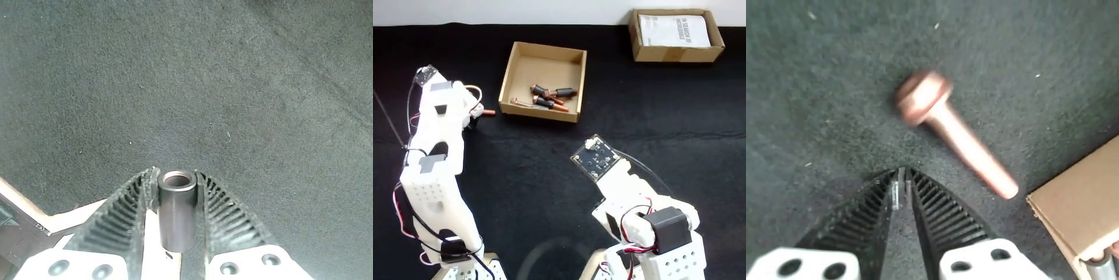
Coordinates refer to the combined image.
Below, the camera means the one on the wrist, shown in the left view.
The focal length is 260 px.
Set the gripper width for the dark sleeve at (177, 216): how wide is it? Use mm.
18 millimetres
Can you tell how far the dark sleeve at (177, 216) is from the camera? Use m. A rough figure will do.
0.12 metres
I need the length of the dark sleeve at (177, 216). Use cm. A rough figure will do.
4 centimetres
